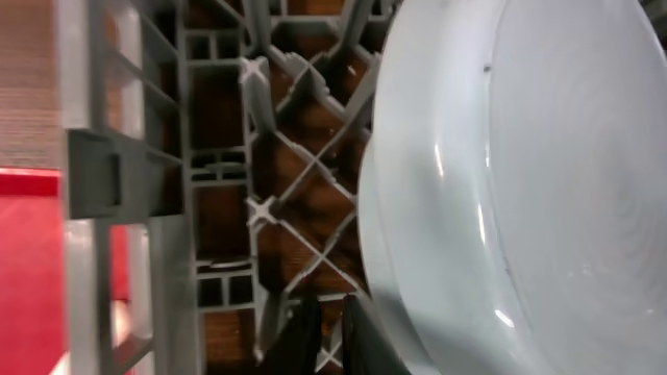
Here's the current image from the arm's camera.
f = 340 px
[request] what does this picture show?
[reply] it's a close-up of pale dishware standing in a grey plastic rack, seen from a gripper's camera.
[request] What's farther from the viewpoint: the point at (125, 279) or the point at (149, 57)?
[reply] The point at (125, 279).
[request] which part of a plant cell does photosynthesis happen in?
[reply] the chloroplast
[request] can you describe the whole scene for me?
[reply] a grey plastic rack with a criss-cross lattice base sits on a brown surface, with pale, smooth, rounded dishware standing on the right. there's something bright red off to the left, and dark gripper tips poke in at the bottom.
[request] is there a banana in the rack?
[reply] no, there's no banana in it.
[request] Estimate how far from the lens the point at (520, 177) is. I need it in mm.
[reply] 80 millimetres.
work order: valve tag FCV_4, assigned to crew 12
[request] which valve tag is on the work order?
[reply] the valve tag is FCV_4.
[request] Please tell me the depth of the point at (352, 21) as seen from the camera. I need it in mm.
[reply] 195 millimetres.
